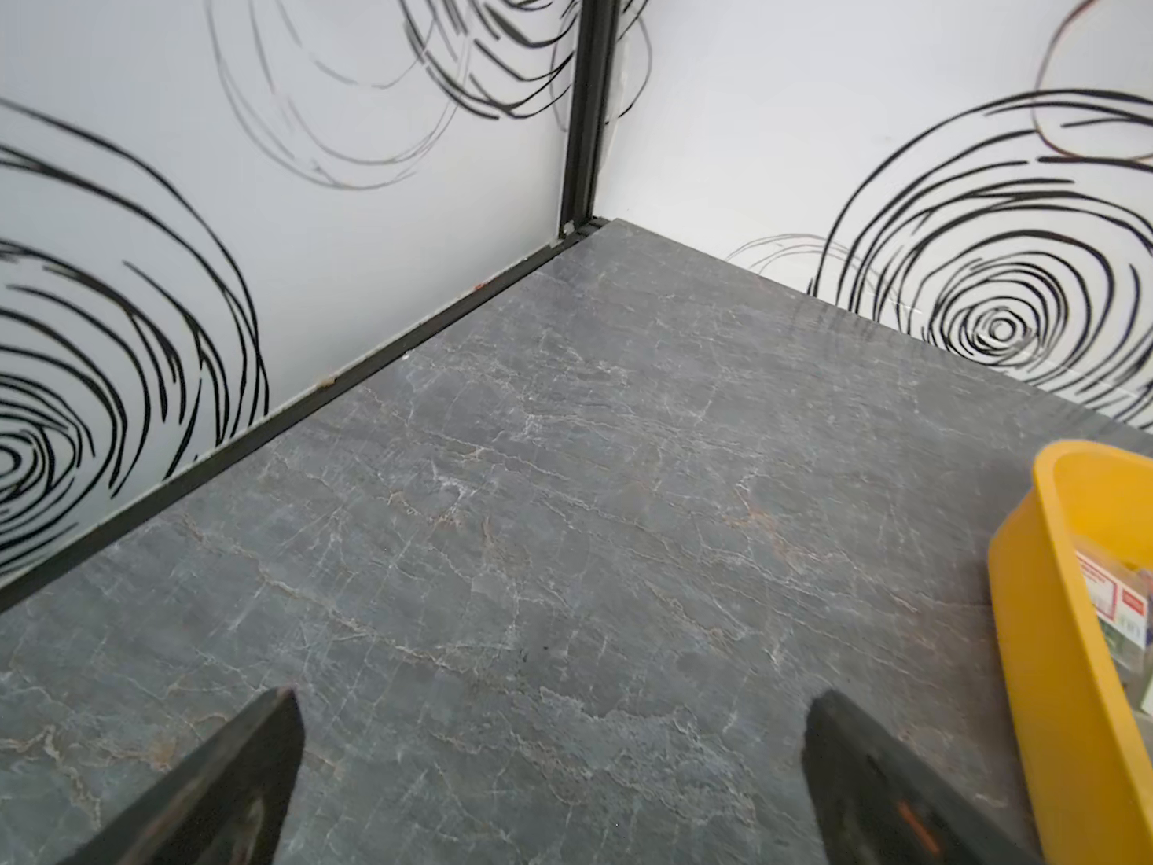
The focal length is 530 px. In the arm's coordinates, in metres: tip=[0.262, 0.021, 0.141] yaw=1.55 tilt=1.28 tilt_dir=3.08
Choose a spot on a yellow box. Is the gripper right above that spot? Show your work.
Yellow box: at (1110, 823)
Going straight down, the gripper lands at: (491, 855)
Offset right in the picture ≈ 0.201 m
Offset up in the picture ≈ 0.003 m
Picture right, in the arm's axes = (cos(yaw), sin(yaw)) = (cos(1.55), sin(1.55)) = (0.021, 1.000)
Picture up, in the arm's axes = (-sin(yaw), cos(yaw)) = (-1.000, 0.021)
Move = offset right × picture right + offset up × picture up = 0.201 × (0.021, 1.000) + 0.003 × (-1.000, 0.021) = (0.001, 0.201) m
Target = tip + move = (0.262, 0.021) + (0.001, 0.201) = (0.263, 0.222) m
Distance to move = √(0.001² + 0.201²) = 0.201 m
Lined up (within 0.02 m)? 0.201 ≥ 0.02, so no
